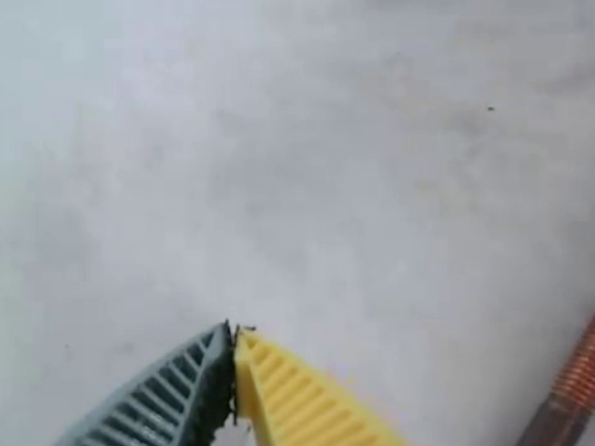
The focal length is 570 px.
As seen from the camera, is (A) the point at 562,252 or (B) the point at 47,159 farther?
(B) the point at 47,159

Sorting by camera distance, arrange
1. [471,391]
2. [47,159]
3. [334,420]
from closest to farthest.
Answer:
[334,420] → [471,391] → [47,159]

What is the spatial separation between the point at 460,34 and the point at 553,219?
0.064 meters

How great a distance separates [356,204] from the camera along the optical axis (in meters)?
0.178

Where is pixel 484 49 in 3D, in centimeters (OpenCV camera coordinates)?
(5.7, -5.3, 18.0)

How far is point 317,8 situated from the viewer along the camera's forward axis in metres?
0.199

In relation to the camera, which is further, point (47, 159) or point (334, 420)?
point (47, 159)

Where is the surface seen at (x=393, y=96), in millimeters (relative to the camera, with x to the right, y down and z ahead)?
(30, -40, 184)

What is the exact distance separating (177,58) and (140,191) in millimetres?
52

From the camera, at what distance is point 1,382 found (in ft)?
0.636

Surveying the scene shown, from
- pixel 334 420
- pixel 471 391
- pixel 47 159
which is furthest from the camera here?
pixel 47 159

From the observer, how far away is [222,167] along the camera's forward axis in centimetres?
19.5

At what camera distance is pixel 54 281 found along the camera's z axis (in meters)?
0.200

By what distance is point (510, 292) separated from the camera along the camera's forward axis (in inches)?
6.23

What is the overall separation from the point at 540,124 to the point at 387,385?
8.7 centimetres

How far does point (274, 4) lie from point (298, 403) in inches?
5.85

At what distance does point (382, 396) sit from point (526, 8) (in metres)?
0.124

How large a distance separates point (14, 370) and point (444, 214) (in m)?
0.154

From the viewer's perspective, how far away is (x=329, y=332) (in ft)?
0.553

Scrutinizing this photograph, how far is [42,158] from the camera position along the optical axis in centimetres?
21.8

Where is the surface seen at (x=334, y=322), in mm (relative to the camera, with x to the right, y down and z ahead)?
(11, 30, 169)

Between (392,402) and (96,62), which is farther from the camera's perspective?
(96,62)

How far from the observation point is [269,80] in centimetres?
19.9
